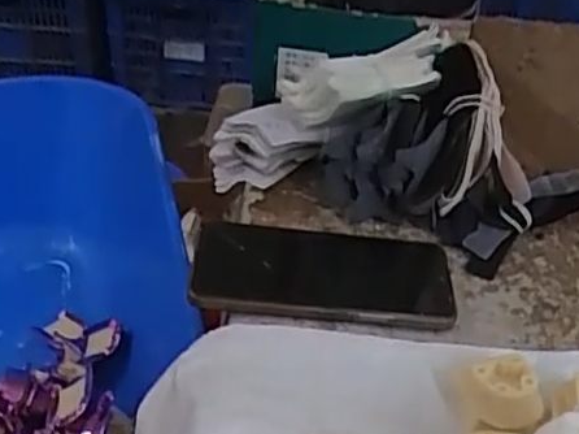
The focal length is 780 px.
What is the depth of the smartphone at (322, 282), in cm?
49.2
